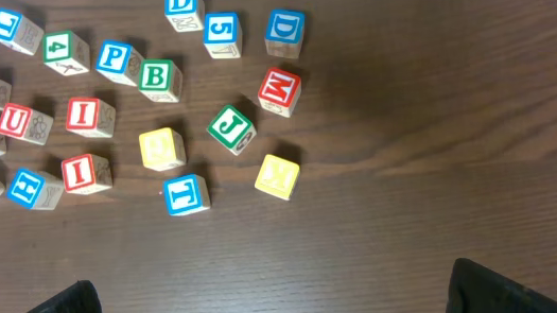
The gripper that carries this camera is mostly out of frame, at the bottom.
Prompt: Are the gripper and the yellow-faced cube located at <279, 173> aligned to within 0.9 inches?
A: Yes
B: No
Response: B: No

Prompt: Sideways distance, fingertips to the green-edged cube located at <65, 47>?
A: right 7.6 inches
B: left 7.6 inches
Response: B: left 7.6 inches

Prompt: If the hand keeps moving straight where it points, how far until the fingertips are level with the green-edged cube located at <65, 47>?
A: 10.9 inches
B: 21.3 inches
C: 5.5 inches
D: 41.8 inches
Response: A: 10.9 inches

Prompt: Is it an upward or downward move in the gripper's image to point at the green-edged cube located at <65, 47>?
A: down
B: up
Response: B: up

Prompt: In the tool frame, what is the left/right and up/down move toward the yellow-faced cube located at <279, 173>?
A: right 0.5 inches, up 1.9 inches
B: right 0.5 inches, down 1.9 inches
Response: B: right 0.5 inches, down 1.9 inches

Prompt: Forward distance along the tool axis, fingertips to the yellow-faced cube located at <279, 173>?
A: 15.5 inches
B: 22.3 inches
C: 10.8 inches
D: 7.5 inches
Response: D: 7.5 inches

